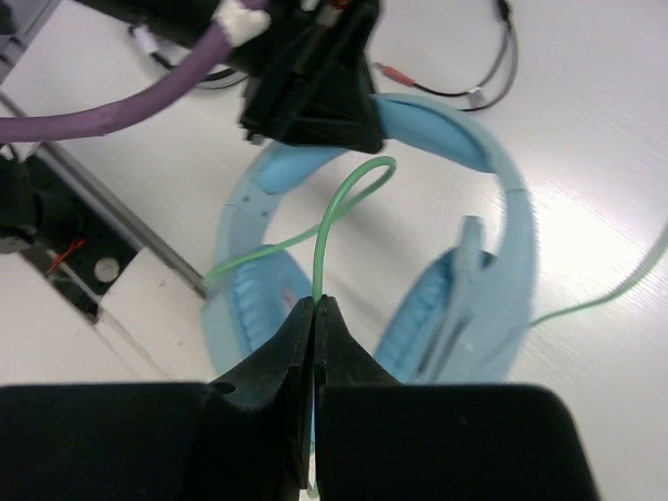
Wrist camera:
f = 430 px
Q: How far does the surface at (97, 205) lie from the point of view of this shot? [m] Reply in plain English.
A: The camera is 0.509 meters from the surface at (97, 205).
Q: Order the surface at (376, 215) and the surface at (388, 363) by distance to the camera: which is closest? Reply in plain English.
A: That would be the surface at (388, 363).
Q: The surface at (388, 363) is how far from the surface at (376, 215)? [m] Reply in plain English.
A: Around 0.260 meters, point to point.
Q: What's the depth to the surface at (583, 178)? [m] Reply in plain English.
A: 0.406 meters.
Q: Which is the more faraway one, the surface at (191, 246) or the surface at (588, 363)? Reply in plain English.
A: The surface at (191, 246) is farther.
